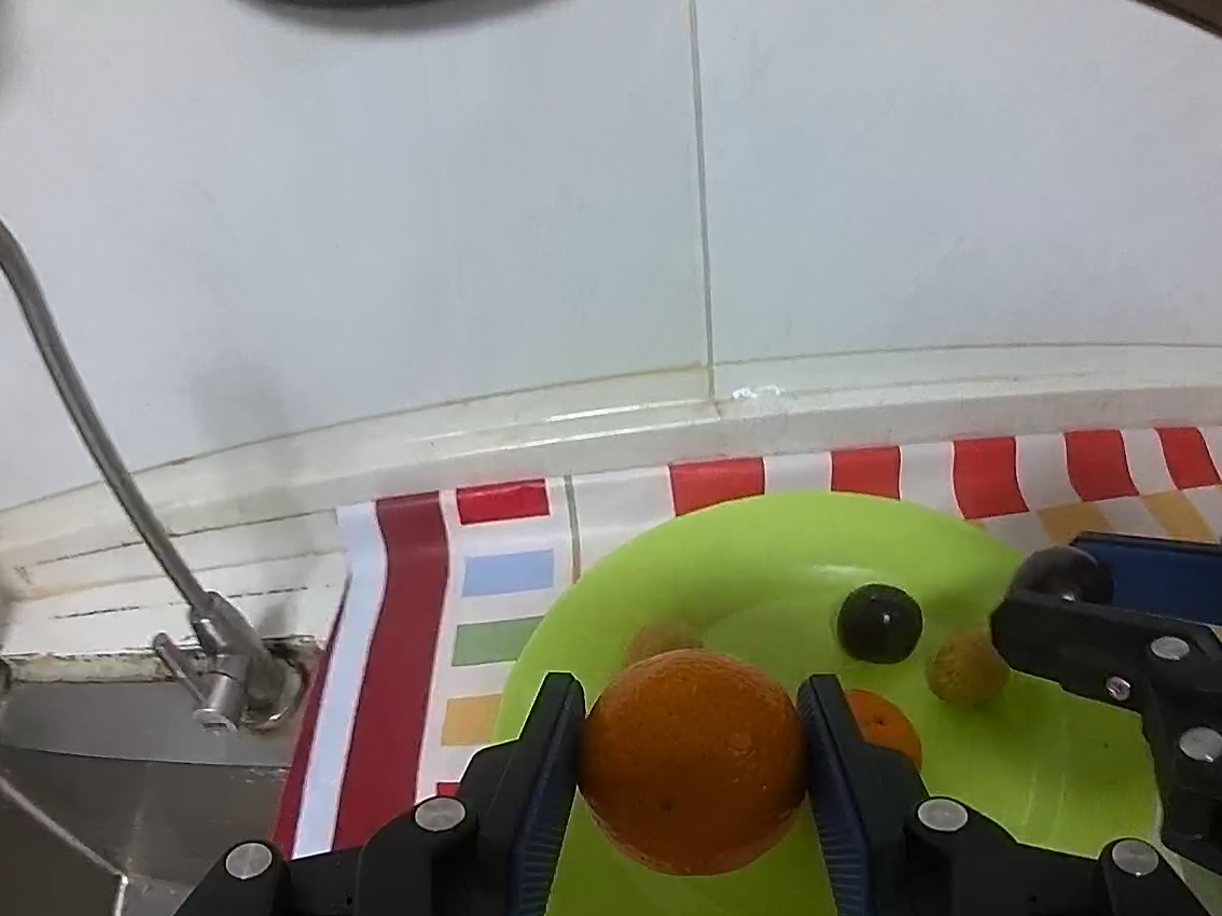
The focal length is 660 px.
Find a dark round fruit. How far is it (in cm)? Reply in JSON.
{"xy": [878, 624], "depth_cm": 21.8}
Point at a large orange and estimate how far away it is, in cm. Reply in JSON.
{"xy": [693, 759], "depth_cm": 9.5}
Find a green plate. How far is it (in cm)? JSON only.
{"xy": [1075, 827], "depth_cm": 16.6}
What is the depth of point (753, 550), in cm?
26.2
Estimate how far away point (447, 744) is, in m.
0.219
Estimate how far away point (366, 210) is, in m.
0.212
